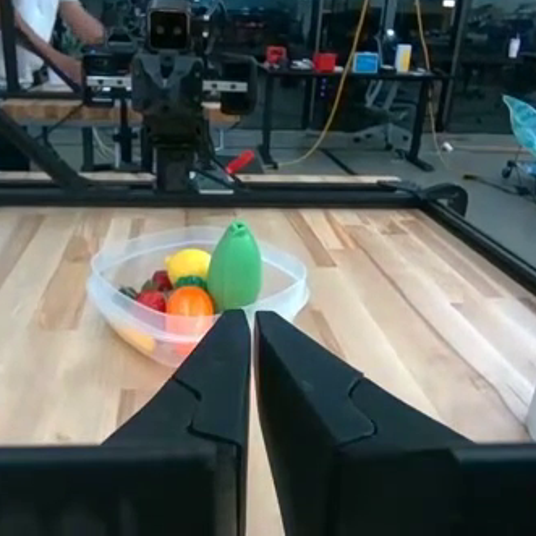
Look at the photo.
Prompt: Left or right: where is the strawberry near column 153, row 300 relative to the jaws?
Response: Left, I think.

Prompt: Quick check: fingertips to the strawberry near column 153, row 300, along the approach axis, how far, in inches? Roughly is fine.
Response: 11 in more.

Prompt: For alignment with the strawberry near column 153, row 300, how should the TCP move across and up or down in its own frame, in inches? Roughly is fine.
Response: It's 2 in left and 5 in down in the gripper's frame.

